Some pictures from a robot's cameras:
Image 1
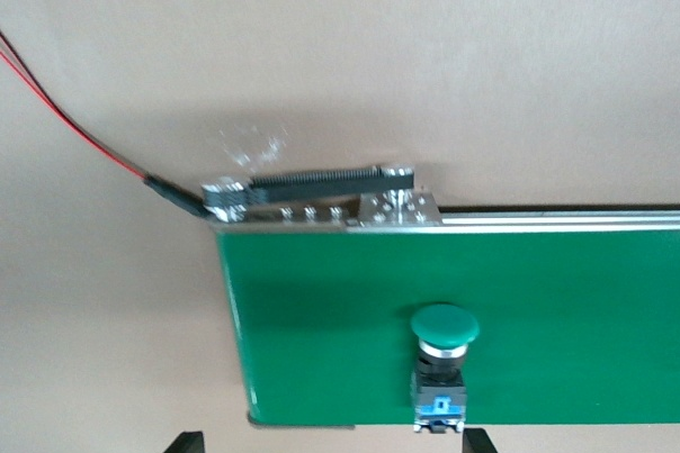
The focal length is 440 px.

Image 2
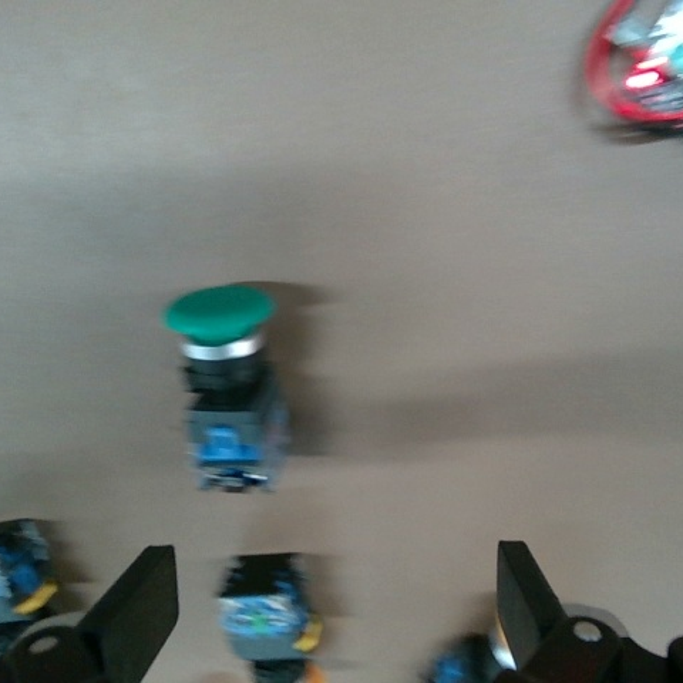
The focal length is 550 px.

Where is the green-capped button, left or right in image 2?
left

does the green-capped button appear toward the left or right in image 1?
right

